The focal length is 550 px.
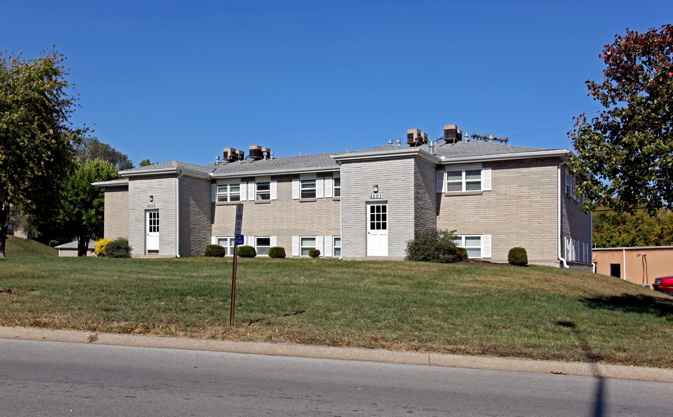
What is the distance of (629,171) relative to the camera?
1079 cm

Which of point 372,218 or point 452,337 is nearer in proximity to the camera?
point 452,337

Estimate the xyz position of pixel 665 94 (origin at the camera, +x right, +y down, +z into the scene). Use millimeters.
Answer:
(6216, -2161, 10477)

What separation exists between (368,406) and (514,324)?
211 inches

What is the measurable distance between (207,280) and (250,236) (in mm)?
12912

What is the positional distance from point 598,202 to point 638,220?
53946 mm

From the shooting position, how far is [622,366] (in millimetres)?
7699

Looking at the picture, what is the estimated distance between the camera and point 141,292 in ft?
44.4

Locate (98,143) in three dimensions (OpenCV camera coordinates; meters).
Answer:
(-29.78, -8.08, 69.38)

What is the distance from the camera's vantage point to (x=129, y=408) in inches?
223

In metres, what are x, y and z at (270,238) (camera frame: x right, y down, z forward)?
(-3.45, 1.59, 28.98)

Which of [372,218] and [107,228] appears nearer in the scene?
[372,218]

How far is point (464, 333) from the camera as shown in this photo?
9492mm

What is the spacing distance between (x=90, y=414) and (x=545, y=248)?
68.4ft

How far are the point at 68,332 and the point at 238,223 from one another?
346 cm

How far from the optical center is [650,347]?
28.6 ft

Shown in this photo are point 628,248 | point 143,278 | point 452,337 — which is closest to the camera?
point 452,337

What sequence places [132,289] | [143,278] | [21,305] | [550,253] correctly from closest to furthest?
[21,305] < [132,289] < [143,278] < [550,253]

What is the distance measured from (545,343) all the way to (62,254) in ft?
168

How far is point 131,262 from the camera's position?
77.8 feet

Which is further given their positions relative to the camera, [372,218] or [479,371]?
[372,218]

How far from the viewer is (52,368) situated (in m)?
7.45

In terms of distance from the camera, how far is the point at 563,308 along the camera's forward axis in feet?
40.1
